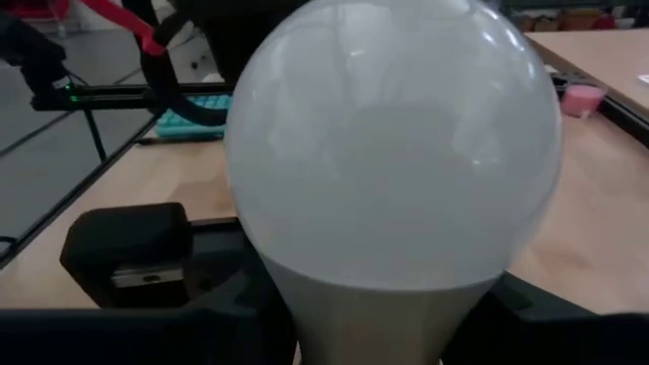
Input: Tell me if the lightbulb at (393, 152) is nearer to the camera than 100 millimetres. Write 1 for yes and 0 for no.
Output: 1
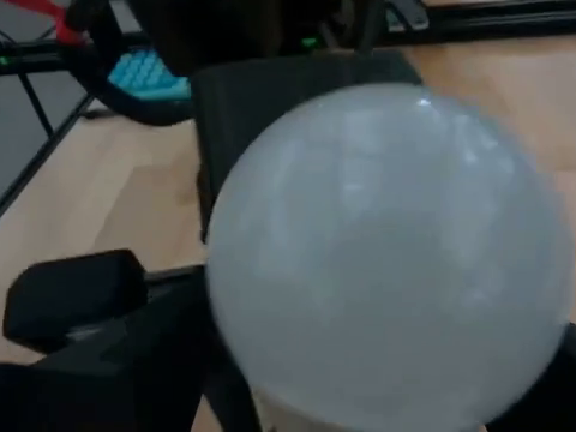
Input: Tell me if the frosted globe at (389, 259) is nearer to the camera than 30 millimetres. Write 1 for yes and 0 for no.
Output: 0
